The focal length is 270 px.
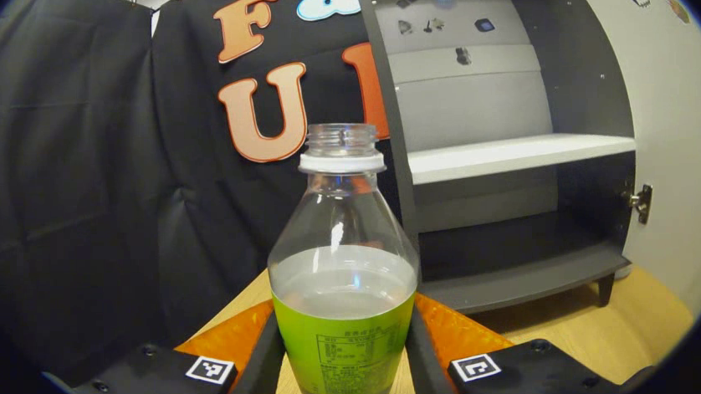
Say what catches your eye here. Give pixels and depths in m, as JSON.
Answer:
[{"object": "bottle", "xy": [343, 273], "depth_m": 0.092}, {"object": "cabinet", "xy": [520, 122], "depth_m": 0.464}]

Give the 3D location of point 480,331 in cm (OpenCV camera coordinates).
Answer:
(5.6, 6.7, 9.1)

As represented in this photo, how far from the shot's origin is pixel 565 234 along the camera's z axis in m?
0.365

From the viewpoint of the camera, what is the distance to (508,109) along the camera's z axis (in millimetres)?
462

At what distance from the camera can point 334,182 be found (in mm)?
96

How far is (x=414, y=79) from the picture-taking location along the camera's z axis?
485 mm

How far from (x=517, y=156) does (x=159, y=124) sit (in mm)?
1012

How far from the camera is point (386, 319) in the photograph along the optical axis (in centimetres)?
9.2

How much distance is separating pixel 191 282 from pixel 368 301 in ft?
2.916

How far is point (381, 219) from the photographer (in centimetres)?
10.1

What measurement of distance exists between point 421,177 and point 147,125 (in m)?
0.913

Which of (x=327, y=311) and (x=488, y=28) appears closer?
(x=327, y=311)

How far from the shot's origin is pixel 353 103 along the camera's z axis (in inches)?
25.80

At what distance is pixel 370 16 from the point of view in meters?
0.235

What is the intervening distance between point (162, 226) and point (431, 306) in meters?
0.862

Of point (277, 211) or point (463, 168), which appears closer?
point (463, 168)

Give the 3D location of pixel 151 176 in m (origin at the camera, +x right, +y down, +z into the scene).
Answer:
(-0.648, -0.058, 0.693)

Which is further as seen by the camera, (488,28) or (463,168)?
(488,28)
